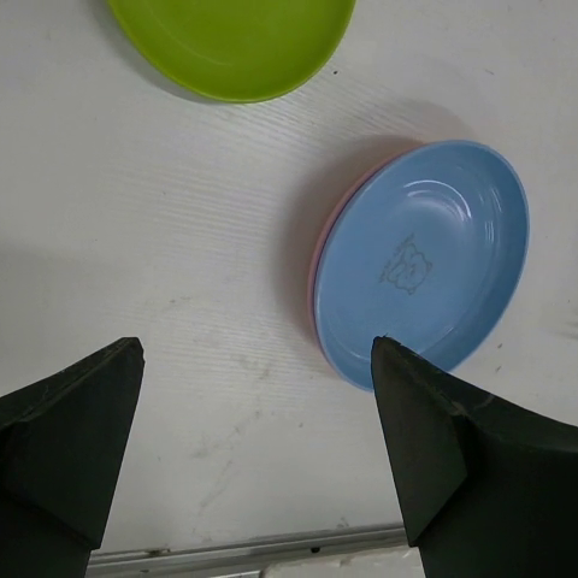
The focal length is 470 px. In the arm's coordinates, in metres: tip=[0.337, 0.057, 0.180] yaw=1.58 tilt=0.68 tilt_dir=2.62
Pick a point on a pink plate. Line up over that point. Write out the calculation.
Pink plate: at (314, 261)
Where the gripper would land: (160, 245)
Error right in the picture ≈ 0.096 m
Error up in the picture ≈ -0.015 m
Picture right, in the arm's axes = (cos(yaw), sin(yaw)) = (cos(1.58), sin(1.58)) = (-0.009, 1.000)
Picture up, in the arm's axes = (-sin(yaw), cos(yaw)) = (-1.000, -0.009)
Move = error right · picture right + error up · picture up = 0.096 · (-0.009, 1.000) + (-0.015) · (-1.000, -0.009) = (0.014, 0.096) m
Target = tip + move = (0.337, 0.057) + (0.014, 0.096) = (0.351, 0.153) m
Distance to move = √(0.014² + 0.096²) = 0.097 m
Lined up to begin with (within 0.02 m)? 0.097 ≥ 0.02, so no
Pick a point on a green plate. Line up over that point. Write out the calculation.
Green plate: at (233, 43)
Where the gripper would land: (160, 245)
Error right in the picture ≈ 0.047 m
Error up in the picture ≈ 0.117 m
Picture right, in the arm's axes = (cos(yaw), sin(yaw)) = (cos(1.58), sin(1.58)) = (-0.009, 1.000)
Picture up, in the arm's axes = (-sin(yaw), cos(yaw)) = (-1.000, -0.009)
Move = error right · picture right + error up · picture up = 0.047 · (-0.009, 1.000) + 0.117 · (-1.000, -0.009) = (-0.117, 0.046) m
Target = tip + move = (0.337, 0.057) + (-0.117, 0.046) = (0.220, 0.103) m
Distance to move = √((-0.117)² + 0.046²) = 0.126 m
Lined up to begin with (within 0.02 m)? 0.126 ≥ 0.02, so no
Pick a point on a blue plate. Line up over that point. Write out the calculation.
Blue plate: at (425, 259)
Where the gripper would land: (160, 245)
Error right in the picture ≈ 0.203 m
Error up in the picture ≈ -0.027 m
Picture right, in the arm's axes = (cos(yaw), sin(yaw)) = (cos(1.58), sin(1.58)) = (-0.009, 1.000)
Picture up, in the arm's axes = (-sin(yaw), cos(yaw)) = (-1.000, -0.009)
Move = error right · picture right + error up · picture up = 0.203 · (-0.009, 1.000) + (-0.027) · (-1.000, -0.009) = (0.025, 0.203) m
Target = tip + move = (0.337, 0.057) + (0.025, 0.203) = (0.362, 0.260) m
Distance to move = √(0.025² + 0.203²) = 0.205 m
Lined up to begin with (within 0.02 m)? 0.205 ≥ 0.02, so no
